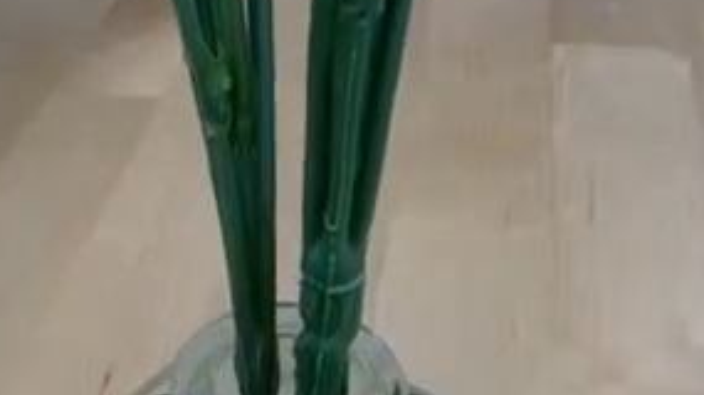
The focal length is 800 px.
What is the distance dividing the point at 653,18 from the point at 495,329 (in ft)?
0.599

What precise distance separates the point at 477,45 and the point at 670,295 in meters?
0.137

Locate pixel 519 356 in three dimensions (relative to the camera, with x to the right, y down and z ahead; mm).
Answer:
(44, 43, 224)

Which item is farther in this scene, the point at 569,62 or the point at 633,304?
the point at 569,62

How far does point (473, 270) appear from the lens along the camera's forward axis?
248 millimetres

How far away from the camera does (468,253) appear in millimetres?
254

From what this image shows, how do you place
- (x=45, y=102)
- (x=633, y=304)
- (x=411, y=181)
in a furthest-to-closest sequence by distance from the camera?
(x=45, y=102), (x=411, y=181), (x=633, y=304)

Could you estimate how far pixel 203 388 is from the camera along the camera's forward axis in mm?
103

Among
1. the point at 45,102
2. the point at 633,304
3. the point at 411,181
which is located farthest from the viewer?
the point at 45,102

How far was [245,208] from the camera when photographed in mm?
90

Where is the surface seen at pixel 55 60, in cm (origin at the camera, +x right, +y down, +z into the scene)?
(-12.7, -6.0, 33.4)

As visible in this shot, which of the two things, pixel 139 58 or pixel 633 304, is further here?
pixel 139 58

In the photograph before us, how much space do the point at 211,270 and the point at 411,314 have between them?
0.061 meters

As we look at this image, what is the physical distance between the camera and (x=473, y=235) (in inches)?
10.22

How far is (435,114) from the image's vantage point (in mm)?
307

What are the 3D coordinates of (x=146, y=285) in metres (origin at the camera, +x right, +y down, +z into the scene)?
(-0.063, 0.026, 0.237)

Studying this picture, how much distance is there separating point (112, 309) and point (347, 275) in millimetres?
158

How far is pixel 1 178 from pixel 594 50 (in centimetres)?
23.0

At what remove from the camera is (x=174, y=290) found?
237 millimetres

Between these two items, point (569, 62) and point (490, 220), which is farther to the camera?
point (569, 62)

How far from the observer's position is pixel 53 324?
224mm

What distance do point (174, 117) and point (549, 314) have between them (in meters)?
0.153

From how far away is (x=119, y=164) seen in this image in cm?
28.1
